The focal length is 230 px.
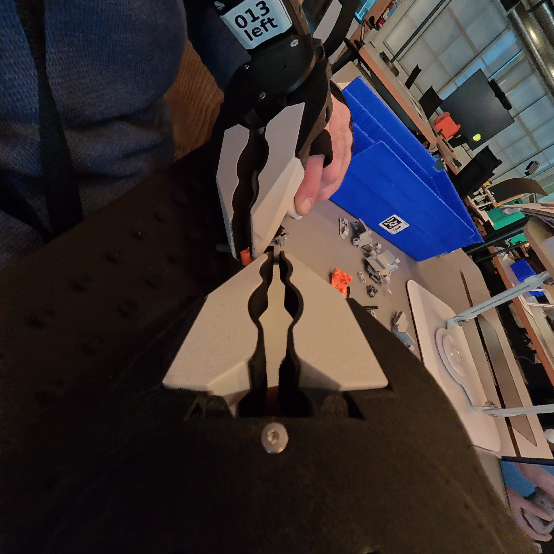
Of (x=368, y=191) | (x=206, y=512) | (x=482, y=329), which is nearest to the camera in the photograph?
(x=206, y=512)

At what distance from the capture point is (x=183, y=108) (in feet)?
1.983

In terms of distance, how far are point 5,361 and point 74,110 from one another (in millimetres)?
124

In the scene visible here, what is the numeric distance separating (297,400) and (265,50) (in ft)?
0.847

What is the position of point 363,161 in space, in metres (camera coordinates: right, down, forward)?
(0.110, -0.147, 0.296)

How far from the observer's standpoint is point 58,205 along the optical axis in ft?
0.412

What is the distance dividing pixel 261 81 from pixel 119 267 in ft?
0.516

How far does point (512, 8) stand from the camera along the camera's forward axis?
438.9 centimetres

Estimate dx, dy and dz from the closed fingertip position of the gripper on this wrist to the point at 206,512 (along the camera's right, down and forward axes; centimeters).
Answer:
(-1.3, 5.5, -11.3)

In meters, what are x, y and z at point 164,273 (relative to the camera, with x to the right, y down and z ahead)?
(-0.070, -0.002, 0.144)

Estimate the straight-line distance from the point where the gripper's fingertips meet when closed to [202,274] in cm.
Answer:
5.4

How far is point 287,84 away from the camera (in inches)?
5.98

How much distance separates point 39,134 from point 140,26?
0.260 feet

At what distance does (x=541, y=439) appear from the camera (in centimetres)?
43.8

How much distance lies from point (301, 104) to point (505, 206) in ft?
1.270

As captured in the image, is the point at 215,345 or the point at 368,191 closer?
the point at 215,345

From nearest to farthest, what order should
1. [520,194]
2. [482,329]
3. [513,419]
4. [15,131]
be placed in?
[15,131] → [513,419] → [482,329] → [520,194]

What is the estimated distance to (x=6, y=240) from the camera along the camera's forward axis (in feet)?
0.385

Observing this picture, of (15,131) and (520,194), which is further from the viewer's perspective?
(520,194)

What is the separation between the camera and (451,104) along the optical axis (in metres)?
4.877

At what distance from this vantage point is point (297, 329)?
3.18 inches

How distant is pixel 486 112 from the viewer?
15.479 feet

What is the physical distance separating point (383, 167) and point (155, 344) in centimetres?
32.7

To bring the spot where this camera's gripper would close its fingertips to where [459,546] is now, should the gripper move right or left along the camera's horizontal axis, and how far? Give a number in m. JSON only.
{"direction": "right", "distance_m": 0.028}

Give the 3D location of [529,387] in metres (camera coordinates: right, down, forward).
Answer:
(1.482, 0.649, 1.366)

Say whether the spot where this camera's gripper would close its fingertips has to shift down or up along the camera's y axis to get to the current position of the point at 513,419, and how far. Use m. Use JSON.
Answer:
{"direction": "down", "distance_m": 0.262}
